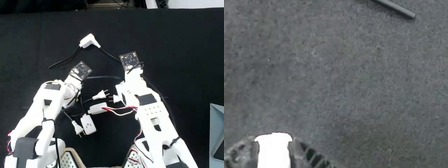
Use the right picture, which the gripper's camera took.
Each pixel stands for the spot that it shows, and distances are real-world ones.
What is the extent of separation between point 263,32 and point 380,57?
6.6cm

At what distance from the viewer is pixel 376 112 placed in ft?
0.610

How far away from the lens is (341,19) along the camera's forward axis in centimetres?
19.5

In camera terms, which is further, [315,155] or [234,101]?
[234,101]

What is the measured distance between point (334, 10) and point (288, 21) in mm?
27

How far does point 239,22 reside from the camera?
187mm

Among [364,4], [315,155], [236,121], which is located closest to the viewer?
[315,155]

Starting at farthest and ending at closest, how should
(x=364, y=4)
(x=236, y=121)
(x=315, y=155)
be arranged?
1. (x=364, y=4)
2. (x=236, y=121)
3. (x=315, y=155)

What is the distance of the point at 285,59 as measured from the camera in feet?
0.610

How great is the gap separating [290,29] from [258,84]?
0.036m

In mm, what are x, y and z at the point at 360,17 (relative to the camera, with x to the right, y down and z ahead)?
(14, -37, 197)

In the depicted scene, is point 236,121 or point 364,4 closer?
point 236,121

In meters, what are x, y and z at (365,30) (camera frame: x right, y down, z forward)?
(0.016, -0.029, 0.195)

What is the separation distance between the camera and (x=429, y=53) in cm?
19.7

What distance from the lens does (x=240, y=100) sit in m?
0.178

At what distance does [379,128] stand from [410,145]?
0.74 inches

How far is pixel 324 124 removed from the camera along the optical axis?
0.181m

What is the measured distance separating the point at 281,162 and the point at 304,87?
70 mm

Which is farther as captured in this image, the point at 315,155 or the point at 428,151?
the point at 428,151

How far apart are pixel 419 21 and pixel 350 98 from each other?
0.196 ft

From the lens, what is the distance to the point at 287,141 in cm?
13.0

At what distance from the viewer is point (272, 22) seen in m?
0.189

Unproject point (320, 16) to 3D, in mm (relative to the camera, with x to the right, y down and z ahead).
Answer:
(-9, -38, 194)
